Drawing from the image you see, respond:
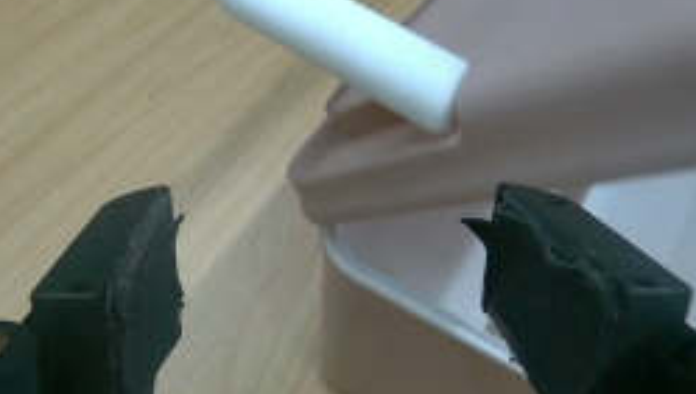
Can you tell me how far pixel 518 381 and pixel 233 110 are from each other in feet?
0.95

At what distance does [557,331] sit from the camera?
8.9 cm

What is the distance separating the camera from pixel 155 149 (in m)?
0.39

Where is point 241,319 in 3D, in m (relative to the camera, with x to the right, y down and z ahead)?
(-0.059, 0.068, 0.325)

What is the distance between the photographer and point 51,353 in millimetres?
72

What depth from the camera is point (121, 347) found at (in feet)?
0.24

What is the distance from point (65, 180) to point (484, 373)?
29.1 cm

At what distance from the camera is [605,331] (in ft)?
0.26

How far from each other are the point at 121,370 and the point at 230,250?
28.0 centimetres

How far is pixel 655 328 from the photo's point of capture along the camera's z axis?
78 mm

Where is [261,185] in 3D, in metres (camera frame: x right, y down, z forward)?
(-0.055, -0.007, 0.382)

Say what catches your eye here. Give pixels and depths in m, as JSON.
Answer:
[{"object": "box wall", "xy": [429, 384], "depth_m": 0.233}]

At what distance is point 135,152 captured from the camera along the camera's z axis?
39.0 cm

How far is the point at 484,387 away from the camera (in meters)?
0.21

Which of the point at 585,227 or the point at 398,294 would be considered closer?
the point at 585,227

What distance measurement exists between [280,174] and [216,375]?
138 millimetres

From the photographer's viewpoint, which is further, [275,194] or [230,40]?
[230,40]

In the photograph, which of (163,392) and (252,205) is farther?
(252,205)
